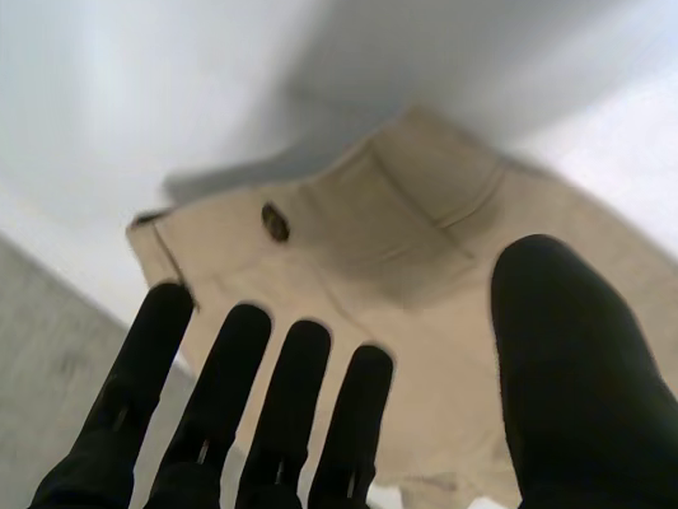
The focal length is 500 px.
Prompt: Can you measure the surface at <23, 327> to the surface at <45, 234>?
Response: Roughly 13.7 cm in a straight line.

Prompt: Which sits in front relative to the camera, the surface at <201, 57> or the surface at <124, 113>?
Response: It's the surface at <201, 57>.

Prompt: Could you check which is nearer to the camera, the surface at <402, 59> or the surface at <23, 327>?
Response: The surface at <402, 59> is nearer the lens.

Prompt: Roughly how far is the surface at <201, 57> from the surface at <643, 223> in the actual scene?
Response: They're about 18.8 cm apart.

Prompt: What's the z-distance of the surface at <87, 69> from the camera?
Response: About 25.5 cm from the camera.

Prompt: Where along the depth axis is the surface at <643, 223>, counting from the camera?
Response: 17.9 cm, roughly.

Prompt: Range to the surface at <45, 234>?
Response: It's roughly 46.8 cm from the lens.

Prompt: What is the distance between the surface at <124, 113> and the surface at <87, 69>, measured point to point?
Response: 2.7 cm

